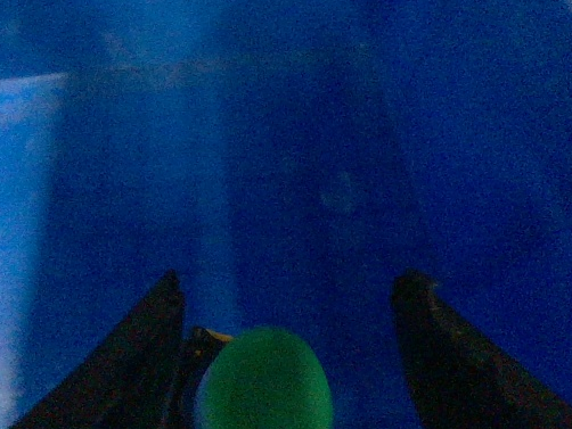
up/down in my cam frame to face the small green-capped push-button @ [262, 396]
Format: JSON -> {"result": "down"}
Is the small green-capped push-button @ [262, 396] left or right of the gripper, and by how much? I need it in cm. Format: JSON Use signs: + is right. -> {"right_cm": -0.5}
